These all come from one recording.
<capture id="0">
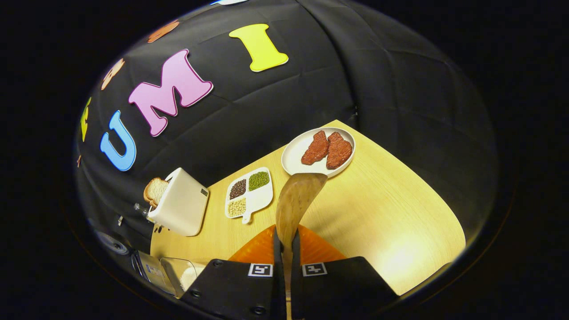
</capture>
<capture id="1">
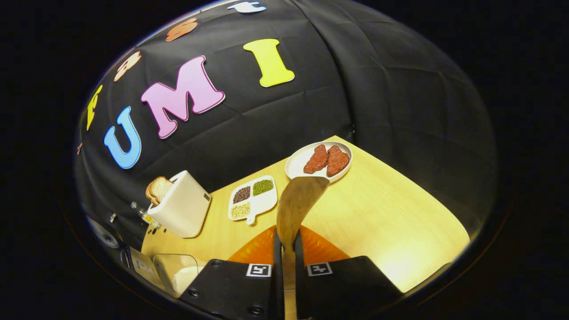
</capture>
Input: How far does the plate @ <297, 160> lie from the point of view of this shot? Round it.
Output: 48 cm
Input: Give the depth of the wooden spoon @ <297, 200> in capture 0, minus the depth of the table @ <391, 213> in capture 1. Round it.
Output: -10 cm
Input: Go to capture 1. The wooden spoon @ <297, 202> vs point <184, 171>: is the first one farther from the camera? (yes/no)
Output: No
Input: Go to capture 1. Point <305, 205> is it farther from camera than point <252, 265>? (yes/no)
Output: Yes
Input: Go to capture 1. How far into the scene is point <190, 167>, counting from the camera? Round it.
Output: 56 cm
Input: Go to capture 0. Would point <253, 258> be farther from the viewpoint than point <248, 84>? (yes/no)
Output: No
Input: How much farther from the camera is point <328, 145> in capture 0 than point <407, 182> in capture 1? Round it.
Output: 14 cm
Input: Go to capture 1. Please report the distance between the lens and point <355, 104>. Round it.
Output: 65 cm
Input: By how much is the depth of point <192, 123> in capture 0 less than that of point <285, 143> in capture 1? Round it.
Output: 21 cm
